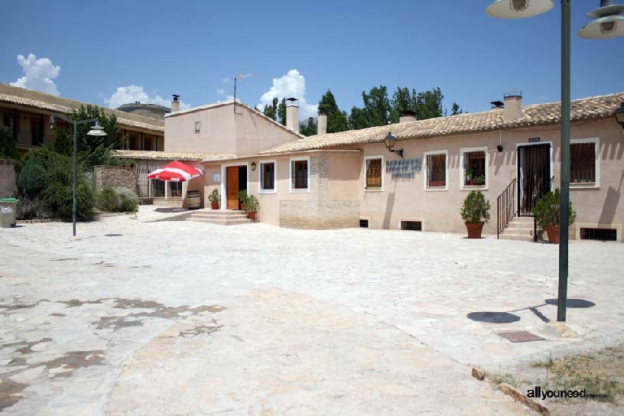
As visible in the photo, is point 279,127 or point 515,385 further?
point 279,127

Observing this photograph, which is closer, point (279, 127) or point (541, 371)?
point (541, 371)

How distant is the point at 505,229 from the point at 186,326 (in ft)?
41.3

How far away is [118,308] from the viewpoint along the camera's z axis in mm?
5934

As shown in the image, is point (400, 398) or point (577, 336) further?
point (577, 336)

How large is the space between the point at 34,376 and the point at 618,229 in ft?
48.9

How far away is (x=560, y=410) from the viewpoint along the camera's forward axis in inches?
117

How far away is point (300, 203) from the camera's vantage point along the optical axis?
19688 mm

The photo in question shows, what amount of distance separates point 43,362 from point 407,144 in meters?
16.2

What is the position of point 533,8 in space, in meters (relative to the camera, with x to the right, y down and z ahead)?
(2.29, -2.06, 4.73)

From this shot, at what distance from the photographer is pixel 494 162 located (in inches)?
627

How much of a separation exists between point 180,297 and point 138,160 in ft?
75.2

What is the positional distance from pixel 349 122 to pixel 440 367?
3796cm

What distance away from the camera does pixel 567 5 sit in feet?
15.6

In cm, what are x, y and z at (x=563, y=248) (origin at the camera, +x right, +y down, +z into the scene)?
(264, 43, 480)

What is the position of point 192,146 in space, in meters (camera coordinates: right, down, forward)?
(-7.91, -4.07, 30.25)

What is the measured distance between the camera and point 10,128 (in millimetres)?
29266

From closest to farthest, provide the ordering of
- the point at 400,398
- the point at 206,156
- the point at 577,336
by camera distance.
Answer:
the point at 400,398 → the point at 577,336 → the point at 206,156

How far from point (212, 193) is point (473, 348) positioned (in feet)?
71.2

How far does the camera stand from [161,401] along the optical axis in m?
3.25

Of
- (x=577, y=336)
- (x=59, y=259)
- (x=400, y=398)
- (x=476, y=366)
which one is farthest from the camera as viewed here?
(x=59, y=259)

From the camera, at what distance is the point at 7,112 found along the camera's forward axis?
30.3 m

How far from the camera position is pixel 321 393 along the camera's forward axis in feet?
11.1
